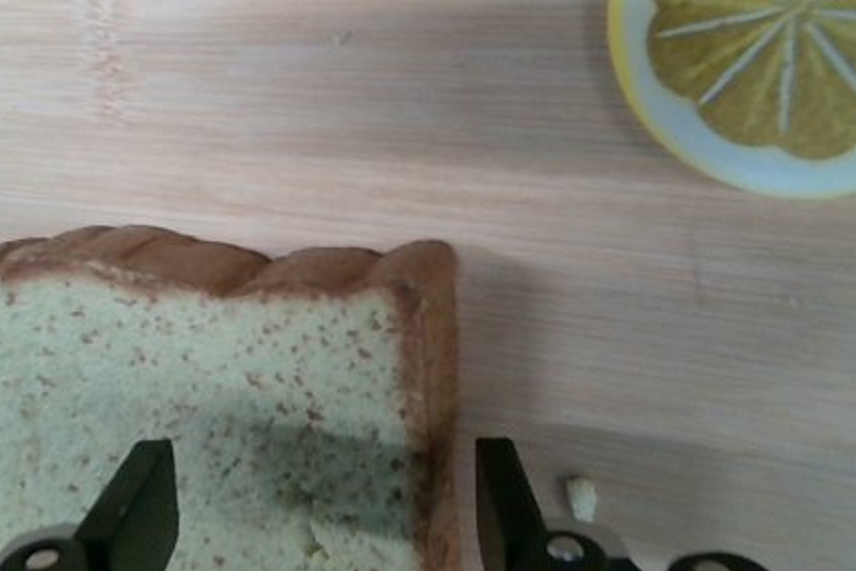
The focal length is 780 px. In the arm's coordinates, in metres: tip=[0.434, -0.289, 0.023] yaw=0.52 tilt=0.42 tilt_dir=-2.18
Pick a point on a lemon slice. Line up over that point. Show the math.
Lemon slice: pixel (810, 1)
Going straight down, the gripper lands at: (325, 469)
Error right in the image ~ 0.079 m
Error up in the image ~ 0.096 m
Image right, in the arm's axes = (cos(yaw), sin(yaw)) = (cos(0.52), sin(0.52)) = (0.868, 0.497)
Image up, in the arm's axes = (-sin(yaw), cos(yaw)) = (-0.497, 0.868)
Move = error right * image right + error up * image up = 0.079 * (0.868, 0.497) + 0.096 * (-0.497, 0.868) = (0.021, 0.123) m
Goal = tip + move = (0.434, -0.289) + (0.021, 0.123) = (0.455, -0.166) m
Length of the move = sqrt(0.021**2 + 0.123**2) = 0.125 m
Already lined up (within 0.02 m)? 0.125 >= 0.02, so no
